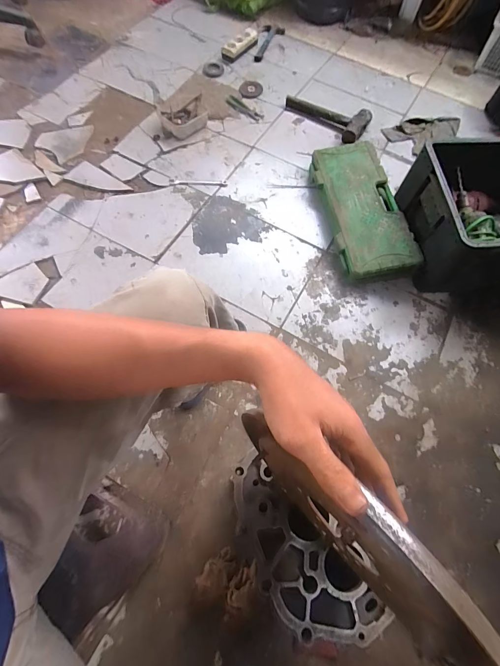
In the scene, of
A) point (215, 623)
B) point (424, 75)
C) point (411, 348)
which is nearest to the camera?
point (215, 623)

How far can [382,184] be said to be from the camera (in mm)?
983

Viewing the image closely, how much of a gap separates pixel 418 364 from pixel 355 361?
17.0cm

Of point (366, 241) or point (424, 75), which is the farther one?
point (424, 75)

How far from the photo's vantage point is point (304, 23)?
1.43 meters

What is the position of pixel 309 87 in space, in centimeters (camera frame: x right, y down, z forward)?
(23.1, -95.6, 125.5)

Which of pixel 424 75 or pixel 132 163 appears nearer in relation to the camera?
pixel 132 163

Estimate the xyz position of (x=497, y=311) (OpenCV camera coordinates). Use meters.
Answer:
(0.695, -0.062, 0.906)

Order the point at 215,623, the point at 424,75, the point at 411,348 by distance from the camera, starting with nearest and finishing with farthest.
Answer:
the point at 215,623 → the point at 411,348 → the point at 424,75

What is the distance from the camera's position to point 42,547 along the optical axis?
1.144 ft

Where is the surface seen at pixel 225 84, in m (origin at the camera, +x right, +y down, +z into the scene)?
(-0.098, -0.999, 1.296)

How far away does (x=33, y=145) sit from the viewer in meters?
1.09

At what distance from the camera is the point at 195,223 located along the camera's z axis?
3.242 feet

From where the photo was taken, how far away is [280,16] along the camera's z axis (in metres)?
1.46

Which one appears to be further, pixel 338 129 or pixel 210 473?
pixel 338 129

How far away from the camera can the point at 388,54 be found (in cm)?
139.5

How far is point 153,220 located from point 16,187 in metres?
0.45

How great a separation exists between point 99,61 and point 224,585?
1835mm

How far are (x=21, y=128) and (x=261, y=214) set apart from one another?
89.6 cm

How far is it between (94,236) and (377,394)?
2.965 feet

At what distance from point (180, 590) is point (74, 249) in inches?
34.76

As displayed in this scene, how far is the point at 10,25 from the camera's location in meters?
1.23

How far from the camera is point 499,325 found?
2.933ft
